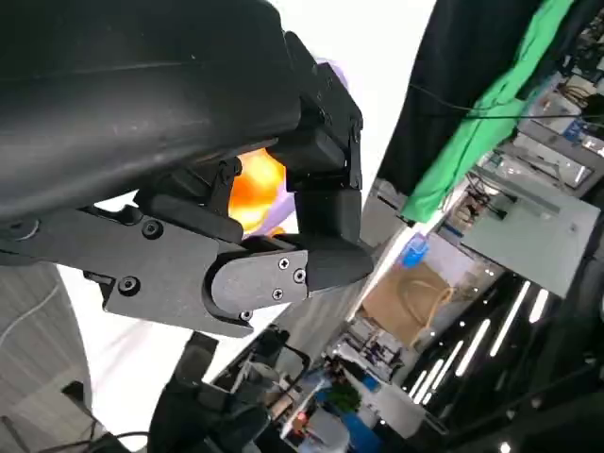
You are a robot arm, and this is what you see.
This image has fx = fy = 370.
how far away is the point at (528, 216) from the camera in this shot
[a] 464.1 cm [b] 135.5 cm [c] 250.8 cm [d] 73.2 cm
b
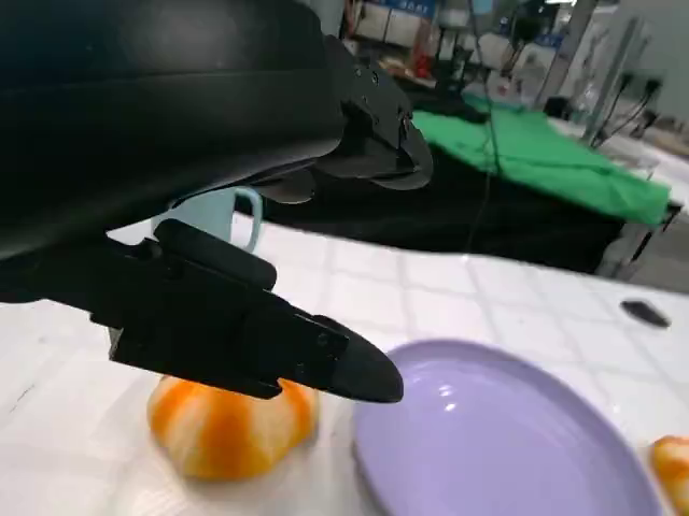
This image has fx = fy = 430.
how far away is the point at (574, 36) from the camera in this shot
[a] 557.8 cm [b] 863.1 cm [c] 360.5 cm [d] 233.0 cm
a
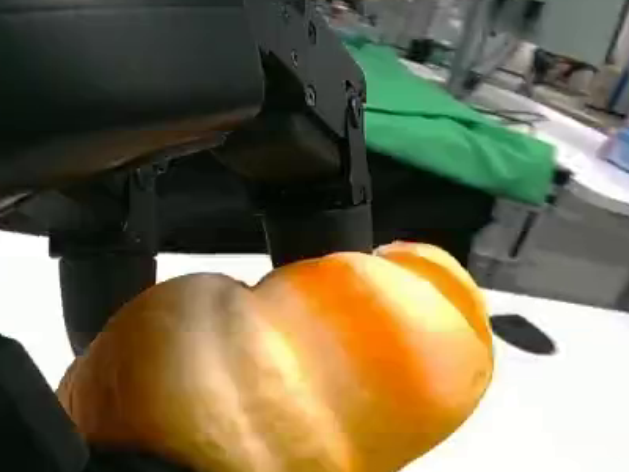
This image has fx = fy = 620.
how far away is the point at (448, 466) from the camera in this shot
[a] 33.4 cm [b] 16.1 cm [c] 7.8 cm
a
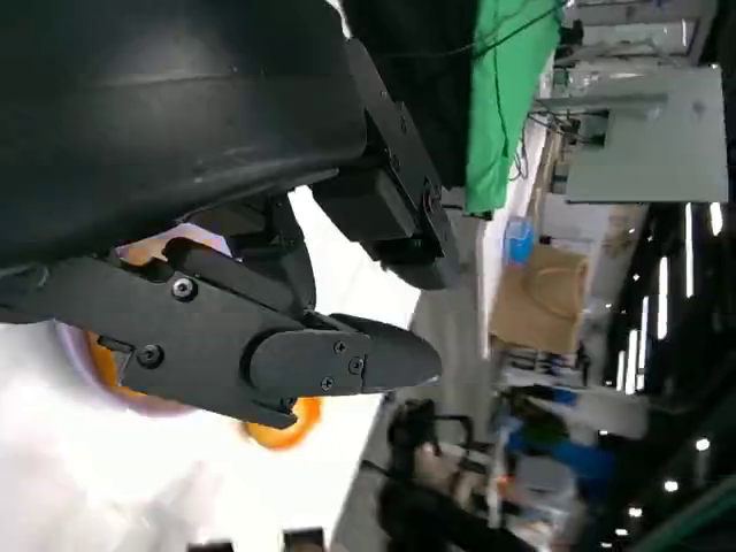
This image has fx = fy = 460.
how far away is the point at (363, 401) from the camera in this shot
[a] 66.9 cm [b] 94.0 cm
a
